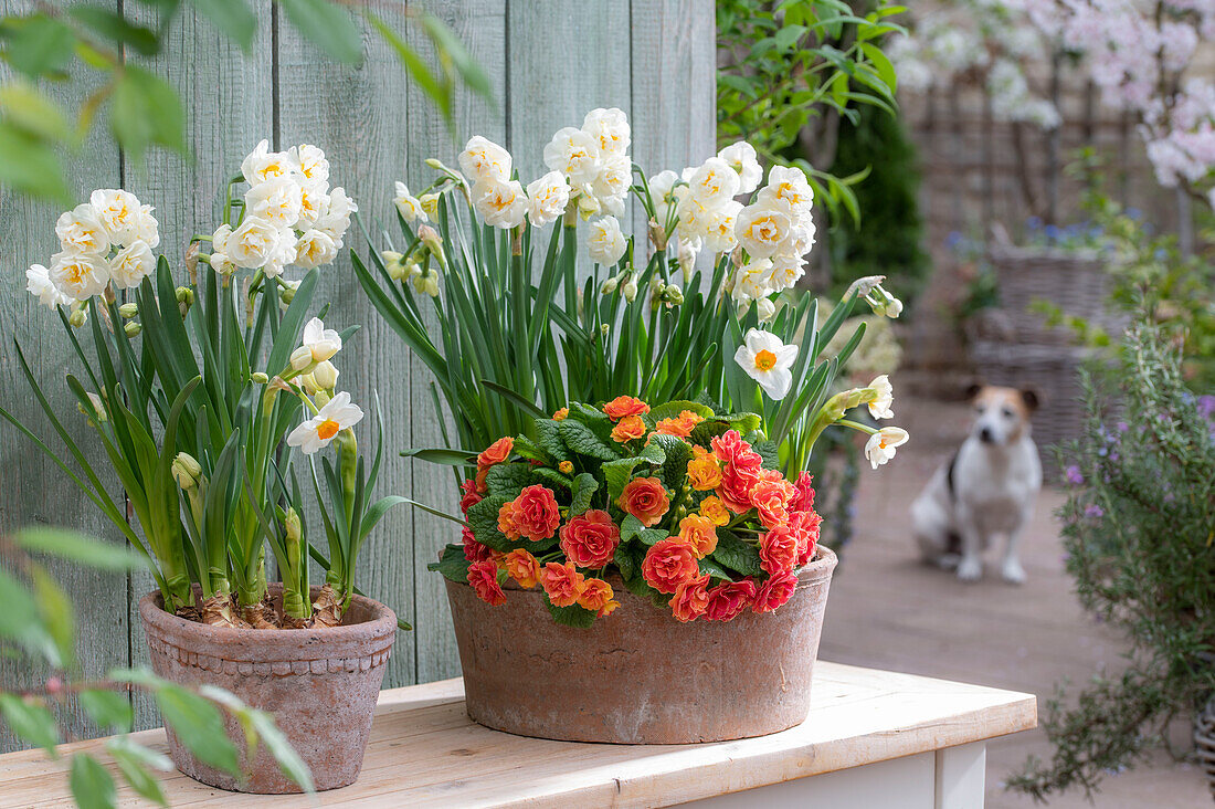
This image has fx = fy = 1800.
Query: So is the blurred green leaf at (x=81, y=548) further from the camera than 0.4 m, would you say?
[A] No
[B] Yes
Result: B
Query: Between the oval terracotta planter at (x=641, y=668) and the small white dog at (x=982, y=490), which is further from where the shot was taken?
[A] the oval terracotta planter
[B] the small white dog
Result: B
